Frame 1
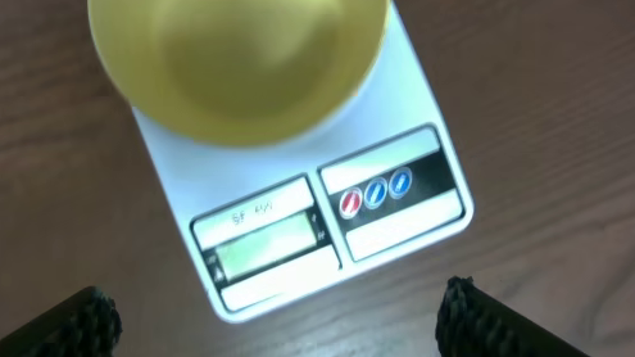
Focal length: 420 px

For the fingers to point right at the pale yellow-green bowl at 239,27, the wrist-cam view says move up.
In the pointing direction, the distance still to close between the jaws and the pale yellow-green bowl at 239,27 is 14.9cm.
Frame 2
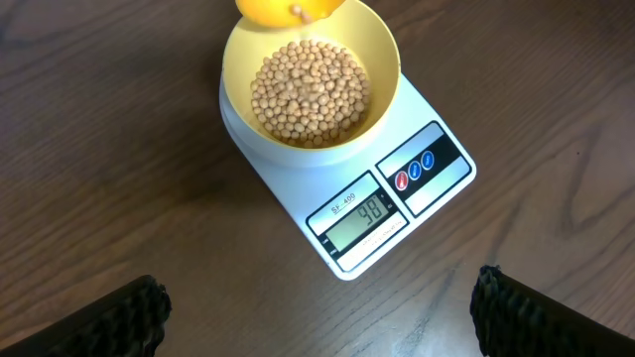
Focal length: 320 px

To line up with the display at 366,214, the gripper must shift right.
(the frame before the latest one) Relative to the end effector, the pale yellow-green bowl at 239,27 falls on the left.
